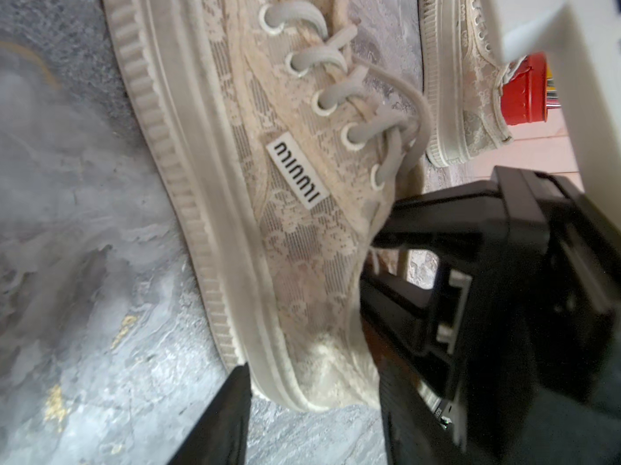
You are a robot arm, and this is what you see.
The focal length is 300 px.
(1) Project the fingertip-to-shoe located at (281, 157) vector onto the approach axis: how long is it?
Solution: 1.3 inches.
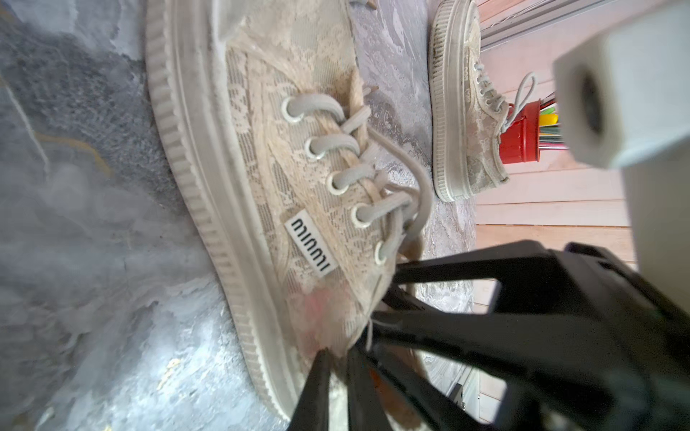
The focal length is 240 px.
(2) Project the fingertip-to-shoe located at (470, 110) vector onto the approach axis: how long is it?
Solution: 10.6 inches.
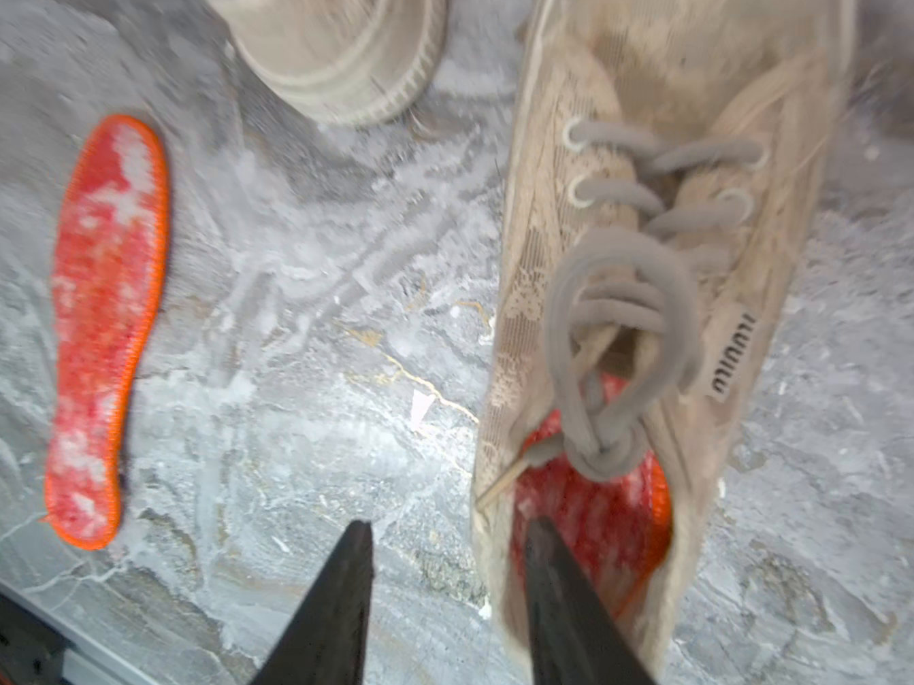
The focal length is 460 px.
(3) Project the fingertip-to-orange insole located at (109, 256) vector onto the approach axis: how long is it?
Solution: 6.3 inches.
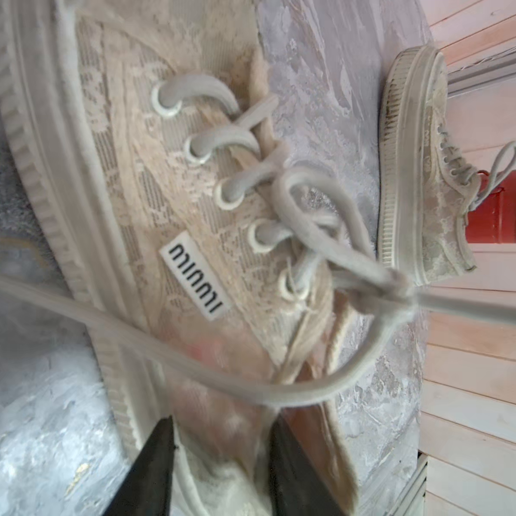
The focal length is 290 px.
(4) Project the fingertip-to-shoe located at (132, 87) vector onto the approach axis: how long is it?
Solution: 1.7 inches.
